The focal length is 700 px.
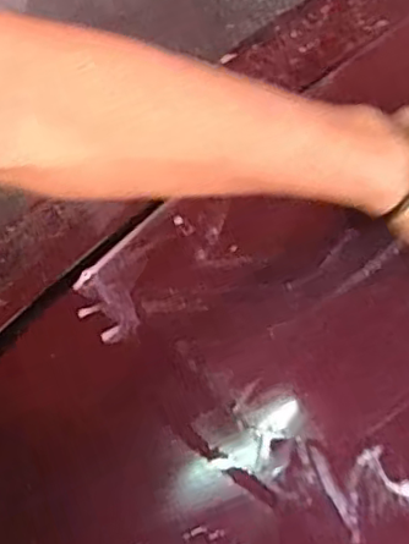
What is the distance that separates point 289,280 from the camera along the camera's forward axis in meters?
0.49

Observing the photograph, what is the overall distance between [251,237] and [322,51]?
206 millimetres

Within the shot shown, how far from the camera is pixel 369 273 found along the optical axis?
48.1cm

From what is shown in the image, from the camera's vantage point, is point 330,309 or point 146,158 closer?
point 146,158

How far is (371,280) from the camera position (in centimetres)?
48.0

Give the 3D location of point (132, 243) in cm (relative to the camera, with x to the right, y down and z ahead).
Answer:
(-5.4, -2.2, 52.6)

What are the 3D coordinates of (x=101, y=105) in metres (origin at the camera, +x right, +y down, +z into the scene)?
(-0.043, -0.070, 0.289)

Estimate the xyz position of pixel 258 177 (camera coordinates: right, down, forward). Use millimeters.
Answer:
(27, -49, 365)

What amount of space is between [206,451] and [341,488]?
79mm

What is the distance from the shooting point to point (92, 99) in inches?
11.26

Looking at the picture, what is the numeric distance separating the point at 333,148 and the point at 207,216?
0.524 ft

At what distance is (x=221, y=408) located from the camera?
1.564 ft

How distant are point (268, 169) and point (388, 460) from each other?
0.624 ft

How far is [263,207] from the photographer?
0.51 meters

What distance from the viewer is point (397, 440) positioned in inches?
17.83

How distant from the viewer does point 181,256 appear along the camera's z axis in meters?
0.51

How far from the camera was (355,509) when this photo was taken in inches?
17.51

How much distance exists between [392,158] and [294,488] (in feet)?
0.66

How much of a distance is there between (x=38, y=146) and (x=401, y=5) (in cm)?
43.5
